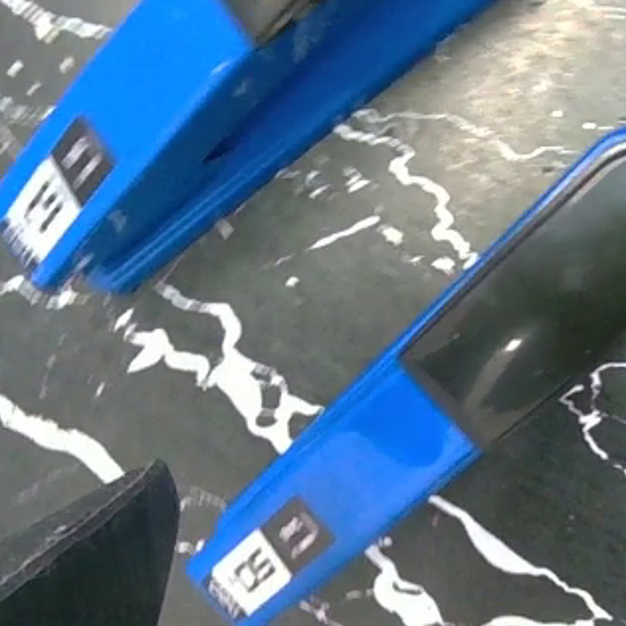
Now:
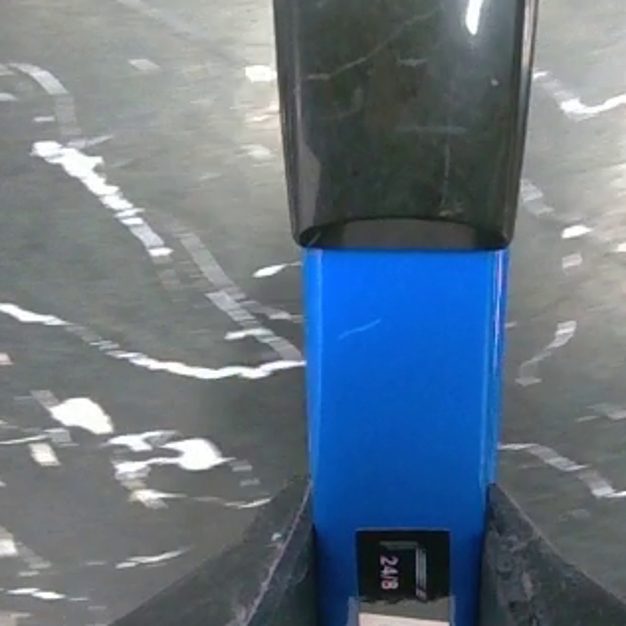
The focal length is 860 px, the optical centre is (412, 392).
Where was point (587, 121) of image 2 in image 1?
out of view
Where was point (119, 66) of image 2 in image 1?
out of view
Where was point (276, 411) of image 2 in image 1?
hidden
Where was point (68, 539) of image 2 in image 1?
hidden
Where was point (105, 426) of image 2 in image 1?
hidden
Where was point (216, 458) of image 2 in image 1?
hidden
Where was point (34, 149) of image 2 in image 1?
out of view
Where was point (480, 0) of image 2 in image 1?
out of view
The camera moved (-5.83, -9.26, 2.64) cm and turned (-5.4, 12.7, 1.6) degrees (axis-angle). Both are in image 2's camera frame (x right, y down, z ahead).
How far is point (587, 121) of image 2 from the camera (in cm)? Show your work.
Match in image 1: out of view, so can't triangulate
Depth by eye: about 14.5 cm
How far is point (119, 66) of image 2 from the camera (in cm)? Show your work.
Match in image 1: out of view, so can't triangulate
Depth by eye: about 14.1 cm
